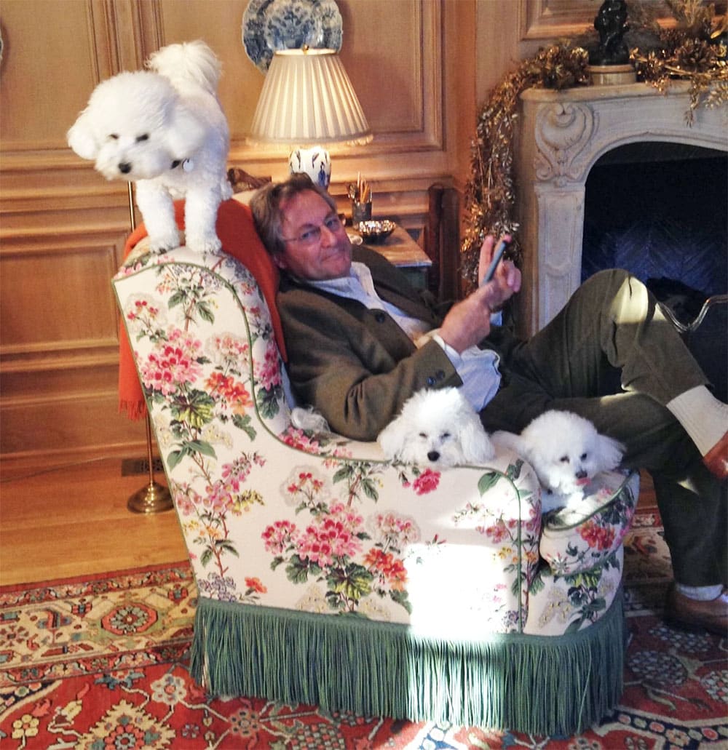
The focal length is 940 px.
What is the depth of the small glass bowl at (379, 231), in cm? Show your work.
Edges: (358, 229), (396, 227)
Real size ≈ 11.6 cm
Apparent size = √((396 − 358)² + (229 − 227)²) = 38 px
Distance = focal length × real size ÷ apparent size = 940 × 11.6 ÷ 38 = 286.9 cm
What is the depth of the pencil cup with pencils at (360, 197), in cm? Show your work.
Edges: (359, 174), (366, 221)
Real size ≈ 15.0 cm
Apparent size = √((366 − 359)² + (221 − 174)²) = 48 px
Distance = focal length × real size ÷ apparent size = 940 × 15.0 ÷ 48 = 293.8 cm
